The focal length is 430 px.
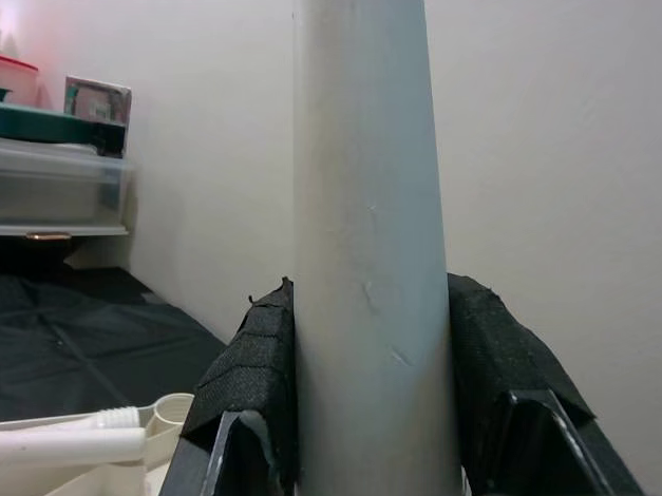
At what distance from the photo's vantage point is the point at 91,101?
3.134 ft

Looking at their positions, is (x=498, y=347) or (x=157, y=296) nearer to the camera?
(x=498, y=347)

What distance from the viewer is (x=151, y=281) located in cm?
87.7

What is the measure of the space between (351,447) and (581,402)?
36mm

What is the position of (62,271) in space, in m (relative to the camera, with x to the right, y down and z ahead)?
(-0.537, 0.048, 0.859)

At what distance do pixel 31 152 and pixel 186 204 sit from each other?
28.2cm

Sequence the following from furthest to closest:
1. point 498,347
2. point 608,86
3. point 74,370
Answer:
point 74,370 > point 608,86 > point 498,347

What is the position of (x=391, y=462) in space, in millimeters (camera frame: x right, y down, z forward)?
(10, 35, 70)

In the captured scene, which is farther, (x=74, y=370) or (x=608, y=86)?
(x=74, y=370)

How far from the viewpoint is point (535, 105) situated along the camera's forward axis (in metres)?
0.431

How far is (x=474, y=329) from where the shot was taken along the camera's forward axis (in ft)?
0.237

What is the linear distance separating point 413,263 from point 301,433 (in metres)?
0.036

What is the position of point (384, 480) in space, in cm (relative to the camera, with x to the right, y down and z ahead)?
(0.9, 3.8, 7.0)

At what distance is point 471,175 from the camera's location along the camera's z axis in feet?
1.545

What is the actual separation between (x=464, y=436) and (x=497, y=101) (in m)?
0.451

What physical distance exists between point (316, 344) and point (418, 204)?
31 millimetres

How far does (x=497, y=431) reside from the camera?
6.2 cm

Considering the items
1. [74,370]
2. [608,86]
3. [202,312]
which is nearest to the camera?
[608,86]

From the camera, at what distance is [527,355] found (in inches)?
2.57

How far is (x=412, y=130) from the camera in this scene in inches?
3.15

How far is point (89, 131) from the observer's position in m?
0.875

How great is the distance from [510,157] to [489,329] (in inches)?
16.70
